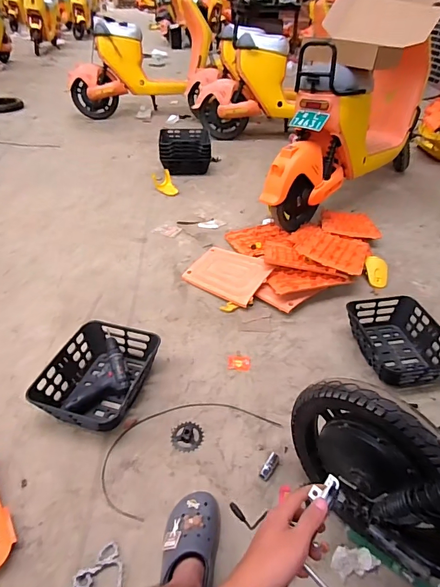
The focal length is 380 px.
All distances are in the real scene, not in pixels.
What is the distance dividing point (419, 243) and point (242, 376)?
1.25 m

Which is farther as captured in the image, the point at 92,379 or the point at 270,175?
the point at 270,175

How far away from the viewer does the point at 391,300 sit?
136.8 centimetres

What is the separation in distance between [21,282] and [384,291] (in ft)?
4.92

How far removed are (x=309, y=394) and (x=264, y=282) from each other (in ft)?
2.44

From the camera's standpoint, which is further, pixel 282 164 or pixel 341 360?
pixel 282 164

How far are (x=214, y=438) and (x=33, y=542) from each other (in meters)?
0.46

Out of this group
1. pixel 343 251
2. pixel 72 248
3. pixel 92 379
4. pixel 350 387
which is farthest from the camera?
pixel 72 248

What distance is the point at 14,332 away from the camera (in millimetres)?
1373

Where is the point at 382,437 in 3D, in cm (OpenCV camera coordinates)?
(30.4, 26.2, 69.4)

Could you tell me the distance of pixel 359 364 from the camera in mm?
1250

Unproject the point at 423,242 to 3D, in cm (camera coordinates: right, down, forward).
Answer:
(103.3, -26.2, 186.0)

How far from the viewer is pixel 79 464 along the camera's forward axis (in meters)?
1.00

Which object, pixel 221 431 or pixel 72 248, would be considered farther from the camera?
pixel 72 248

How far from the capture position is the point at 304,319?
55.92 inches

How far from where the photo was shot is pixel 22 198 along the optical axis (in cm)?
217.3

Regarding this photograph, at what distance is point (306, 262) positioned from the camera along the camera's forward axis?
1.55m

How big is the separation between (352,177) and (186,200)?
919 millimetres

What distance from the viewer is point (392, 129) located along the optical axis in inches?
86.78

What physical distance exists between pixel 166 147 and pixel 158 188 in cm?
30.9

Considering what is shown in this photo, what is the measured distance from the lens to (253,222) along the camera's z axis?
1974mm

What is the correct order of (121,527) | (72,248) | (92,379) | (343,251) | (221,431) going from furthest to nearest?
(72,248), (343,251), (92,379), (221,431), (121,527)

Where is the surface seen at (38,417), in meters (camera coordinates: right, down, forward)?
(-0.503, 0.341, 1.094)
